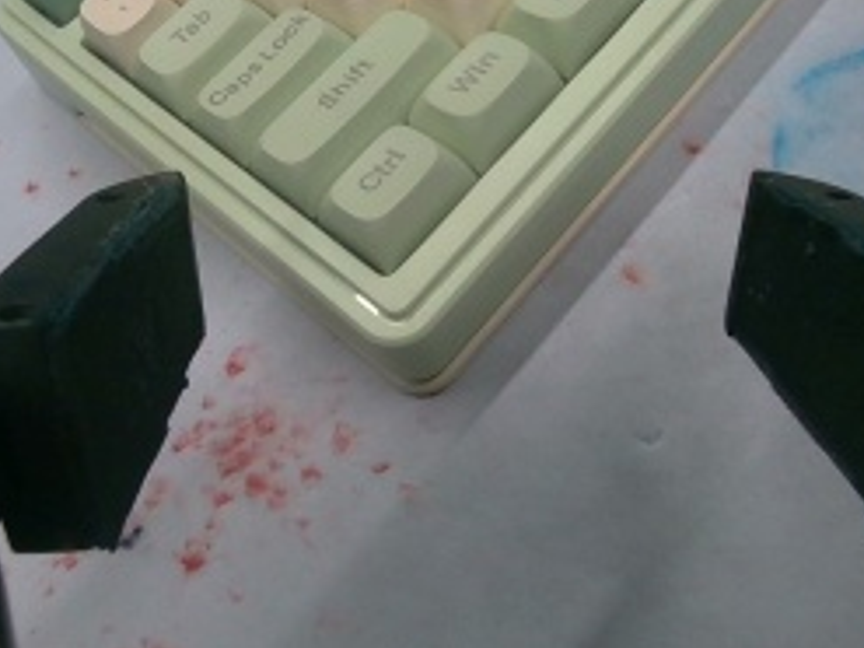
So how far away from us is the Ctrl key at pixel (x=397, y=190) in this picture? Tell me briefly.
Answer: Roughly 12.1 cm from the viewpoint.
Tell me the width of the Ctrl key at pixel (x=397, y=190) in the real world. Tell me briefly.
Answer: About 2.3 cm across.
